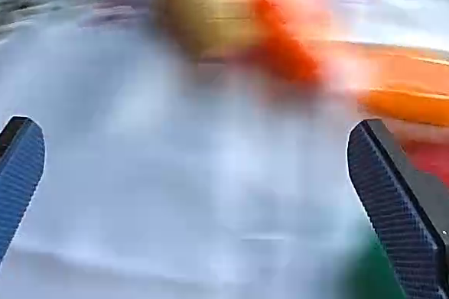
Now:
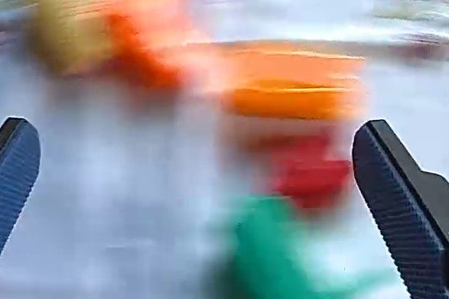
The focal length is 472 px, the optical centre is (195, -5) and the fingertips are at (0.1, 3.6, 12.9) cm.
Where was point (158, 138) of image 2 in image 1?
[297, 132]
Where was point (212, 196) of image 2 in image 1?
[350, 194]
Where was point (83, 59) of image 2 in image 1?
[226, 43]
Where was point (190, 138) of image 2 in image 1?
[328, 134]
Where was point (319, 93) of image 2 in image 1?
out of view
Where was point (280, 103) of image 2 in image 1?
[414, 108]
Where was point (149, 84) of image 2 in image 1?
[291, 76]
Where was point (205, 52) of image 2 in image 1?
[347, 50]
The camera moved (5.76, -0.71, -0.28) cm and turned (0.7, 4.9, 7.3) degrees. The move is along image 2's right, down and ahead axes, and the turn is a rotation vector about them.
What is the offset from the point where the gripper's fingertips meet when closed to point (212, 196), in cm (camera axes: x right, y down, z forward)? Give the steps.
In image 1: (350, 194)
Lens distortion: too large to triangulate
Depth: about 20.3 cm
Right of the camera: about 0.8 cm
Down from the camera: about 9.3 cm
Offset = (right, down, depth) - fingertips = (0.8, 9.3, 20.3) - (0.1, 3.6, 12.9) = (0.7, 5.7, 7.4) cm
Would the fingertips close on that exact spot? no
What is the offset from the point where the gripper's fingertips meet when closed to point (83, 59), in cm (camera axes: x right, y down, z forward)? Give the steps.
In image 1: (226, 43)
Lens distortion: small
Corrected for the turn = (226, 43) rotated by (-0.7, -4.9, -7.3) degrees = (192, 47)
Shift in x = 192 - 83 = 109 px
Pixels from centre = 192 - 195 = -3 px
Depth = (focal length * move right - pixels from centre * move ahead) / shift = (472 * 5.76 - (-3) * (-0.28)) / 109 = (2718.72 - 0.84) / 109 = 2717.88 / 109 = 24.9 cm
Right of the camera: about -6.1 cm
Down from the camera: about 3.5 cm
Offset = (right, down, depth) - fingertips = (-6.1, 3.5, 24.9) - (0.1, 3.6, 12.9) = (-6.2, -0.1, 12.0) cm
Would the fingertips close on that exact spot? no
